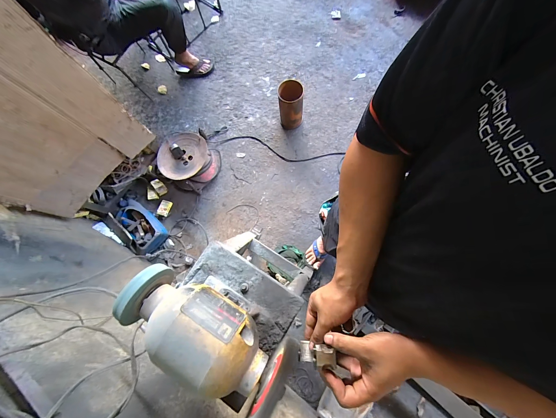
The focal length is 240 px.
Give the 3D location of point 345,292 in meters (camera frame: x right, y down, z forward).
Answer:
(0.100, 0.125, 0.353)

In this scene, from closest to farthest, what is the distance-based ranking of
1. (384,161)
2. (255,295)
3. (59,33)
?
(384,161) → (255,295) → (59,33)

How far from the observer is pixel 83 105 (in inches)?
33.70

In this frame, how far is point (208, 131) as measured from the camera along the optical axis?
1.48 m

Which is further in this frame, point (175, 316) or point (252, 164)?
point (252, 164)

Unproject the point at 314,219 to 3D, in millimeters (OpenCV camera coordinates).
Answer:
(213, 63, 1363)

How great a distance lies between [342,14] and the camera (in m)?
1.74

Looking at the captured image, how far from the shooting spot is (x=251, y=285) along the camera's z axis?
1.726 feet

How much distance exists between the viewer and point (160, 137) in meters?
1.54

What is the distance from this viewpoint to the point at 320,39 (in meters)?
1.66

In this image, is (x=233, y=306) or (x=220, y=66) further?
(x=220, y=66)

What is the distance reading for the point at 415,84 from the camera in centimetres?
22.8

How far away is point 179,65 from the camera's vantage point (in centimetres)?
153.8

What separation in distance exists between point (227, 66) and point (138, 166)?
2.925 ft

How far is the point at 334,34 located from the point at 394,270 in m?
1.91

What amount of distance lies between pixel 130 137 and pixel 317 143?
3.302 feet

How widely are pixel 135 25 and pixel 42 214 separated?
974 mm

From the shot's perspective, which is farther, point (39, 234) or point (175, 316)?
point (39, 234)

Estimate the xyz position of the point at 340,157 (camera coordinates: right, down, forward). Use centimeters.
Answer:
(38.9, -31.8, 146.1)

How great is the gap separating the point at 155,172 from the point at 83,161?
15.56 inches

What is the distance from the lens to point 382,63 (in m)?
1.66

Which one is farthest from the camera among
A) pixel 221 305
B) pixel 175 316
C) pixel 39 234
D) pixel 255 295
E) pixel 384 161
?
pixel 39 234

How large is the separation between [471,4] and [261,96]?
5.001 ft
